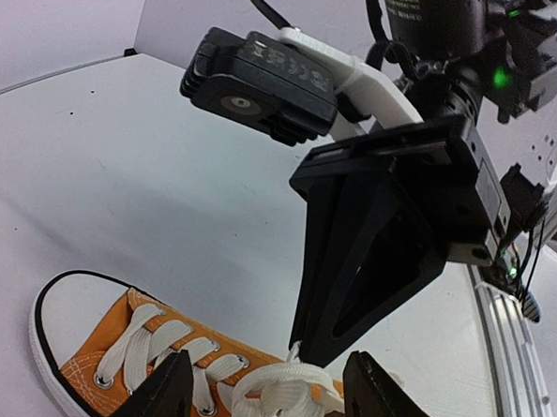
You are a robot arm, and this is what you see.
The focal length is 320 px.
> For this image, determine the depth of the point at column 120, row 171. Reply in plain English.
The point at column 120, row 171 has a depth from the camera of 29.4 centimeters.
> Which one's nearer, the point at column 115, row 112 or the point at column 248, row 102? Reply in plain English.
Of the point at column 115, row 112 and the point at column 248, row 102, the lower depth value goes to the point at column 248, row 102.
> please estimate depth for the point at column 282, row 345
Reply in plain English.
The camera sees the point at column 282, row 345 at a depth of 21.9 centimeters.
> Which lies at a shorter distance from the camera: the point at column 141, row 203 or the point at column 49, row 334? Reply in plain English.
Looking at the point at column 141, row 203 and the point at column 49, row 334, what sits nearer the lens is the point at column 49, row 334.
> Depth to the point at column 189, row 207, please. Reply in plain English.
The camera sees the point at column 189, row 207 at a depth of 29.4 centimeters.
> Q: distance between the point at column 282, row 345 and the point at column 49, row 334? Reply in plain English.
Between the point at column 282, row 345 and the point at column 49, row 334, the distance is 15.6 centimeters.
